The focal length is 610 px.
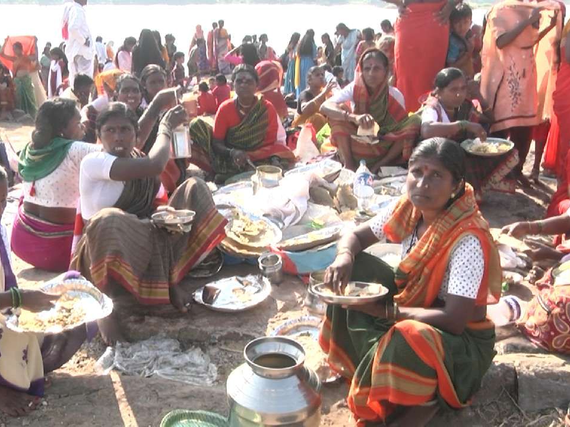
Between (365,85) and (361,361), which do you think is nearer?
(361,361)

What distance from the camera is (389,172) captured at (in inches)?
205

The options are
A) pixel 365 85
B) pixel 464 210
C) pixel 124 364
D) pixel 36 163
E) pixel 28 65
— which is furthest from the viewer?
pixel 28 65

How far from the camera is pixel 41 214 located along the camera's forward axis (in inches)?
155

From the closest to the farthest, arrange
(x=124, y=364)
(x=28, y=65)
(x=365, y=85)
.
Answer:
1. (x=124, y=364)
2. (x=365, y=85)
3. (x=28, y=65)

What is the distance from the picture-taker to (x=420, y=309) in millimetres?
2355

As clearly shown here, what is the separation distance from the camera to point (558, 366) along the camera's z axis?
2769mm

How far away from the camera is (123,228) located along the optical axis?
313 cm

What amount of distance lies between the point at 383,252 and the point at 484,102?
2404 mm

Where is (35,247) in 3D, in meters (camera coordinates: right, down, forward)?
(-1.65, 0.22, 3.95)

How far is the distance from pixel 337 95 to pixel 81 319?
3495mm

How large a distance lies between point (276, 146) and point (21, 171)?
7.91ft

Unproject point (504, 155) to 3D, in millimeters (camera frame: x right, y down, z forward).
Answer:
(1748, -461, 4879)

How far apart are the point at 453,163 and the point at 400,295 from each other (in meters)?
0.60

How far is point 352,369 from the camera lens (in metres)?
2.60

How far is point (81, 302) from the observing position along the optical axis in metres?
2.72

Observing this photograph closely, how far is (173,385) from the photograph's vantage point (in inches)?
111

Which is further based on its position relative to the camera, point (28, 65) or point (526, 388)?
point (28, 65)

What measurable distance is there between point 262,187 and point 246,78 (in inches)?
51.0

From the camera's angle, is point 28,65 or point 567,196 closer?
point 567,196

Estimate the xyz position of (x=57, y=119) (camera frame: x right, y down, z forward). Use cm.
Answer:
(-141, -58, 370)

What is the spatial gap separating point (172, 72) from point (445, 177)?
530 inches

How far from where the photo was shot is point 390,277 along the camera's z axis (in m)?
2.70
